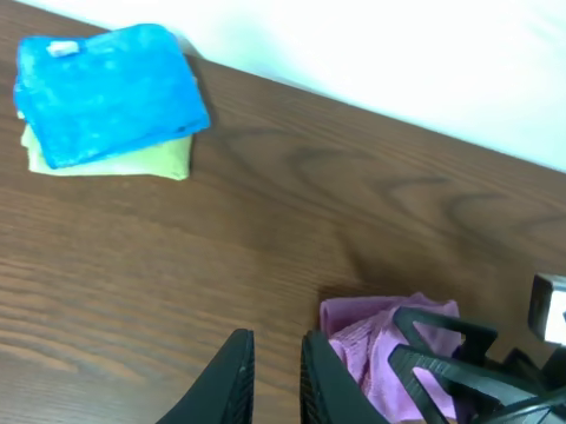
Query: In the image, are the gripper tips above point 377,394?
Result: Yep.
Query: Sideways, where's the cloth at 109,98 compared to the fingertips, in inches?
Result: For the cloth at 109,98: 6.0 inches left.
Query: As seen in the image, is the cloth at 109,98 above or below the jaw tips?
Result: The cloth at 109,98 appears above the jaw tips in the image.
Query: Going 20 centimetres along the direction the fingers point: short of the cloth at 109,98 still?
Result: yep
